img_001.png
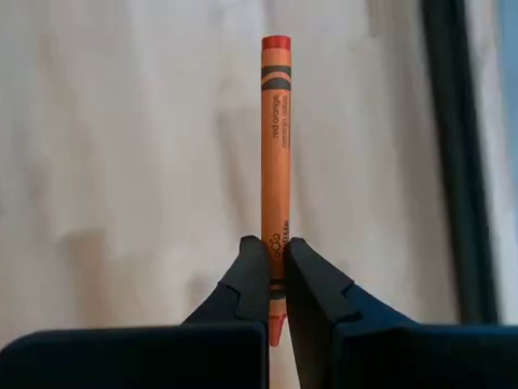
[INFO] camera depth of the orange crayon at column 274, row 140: 10cm
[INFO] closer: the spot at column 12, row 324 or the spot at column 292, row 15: the spot at column 292, row 15
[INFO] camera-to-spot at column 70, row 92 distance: 24cm
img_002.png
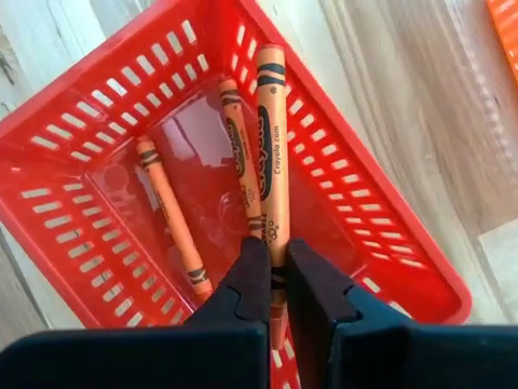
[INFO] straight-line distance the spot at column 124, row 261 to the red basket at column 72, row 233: 3cm
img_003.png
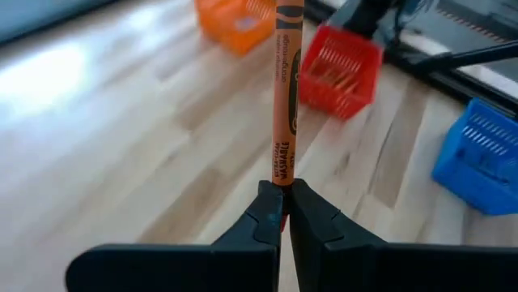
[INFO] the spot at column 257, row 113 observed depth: 38cm
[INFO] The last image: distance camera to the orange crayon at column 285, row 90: 9cm
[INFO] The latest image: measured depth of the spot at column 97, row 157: 29cm
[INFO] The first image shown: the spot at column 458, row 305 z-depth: 23cm
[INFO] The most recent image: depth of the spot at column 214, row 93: 38cm
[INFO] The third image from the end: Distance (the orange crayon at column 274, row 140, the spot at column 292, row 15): 16cm
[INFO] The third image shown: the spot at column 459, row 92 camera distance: 48cm
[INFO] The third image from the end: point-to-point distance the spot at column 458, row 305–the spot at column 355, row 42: 18cm
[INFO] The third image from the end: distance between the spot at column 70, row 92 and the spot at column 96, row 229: 10cm
